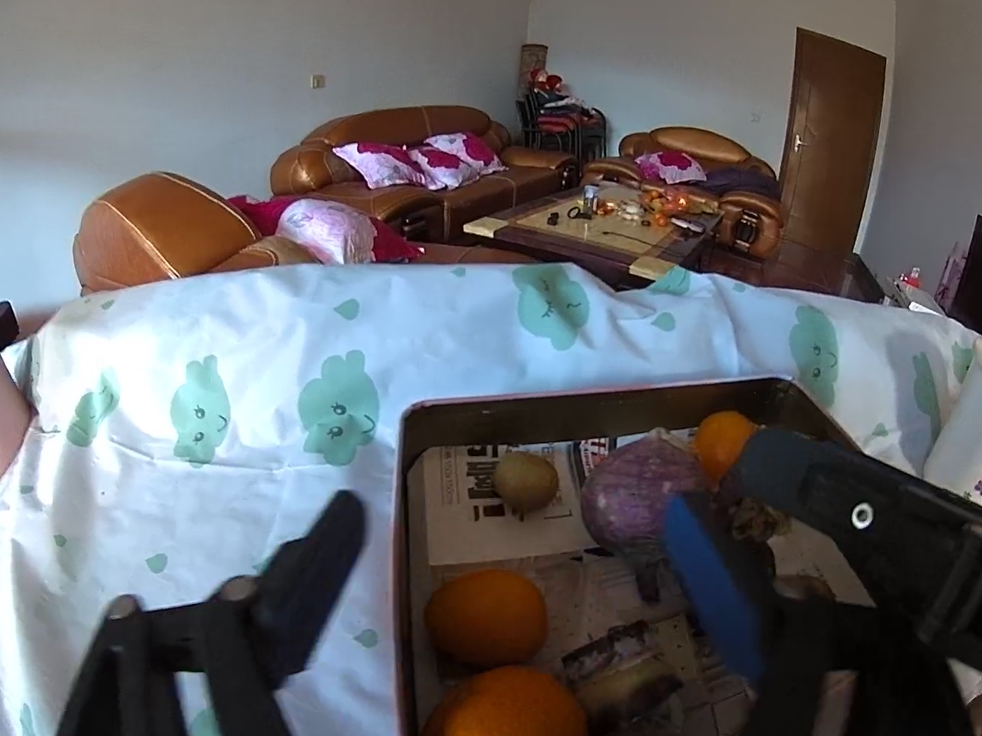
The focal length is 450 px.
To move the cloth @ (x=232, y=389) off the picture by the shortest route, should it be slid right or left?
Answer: Left.
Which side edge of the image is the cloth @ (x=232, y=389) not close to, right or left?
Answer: Right.
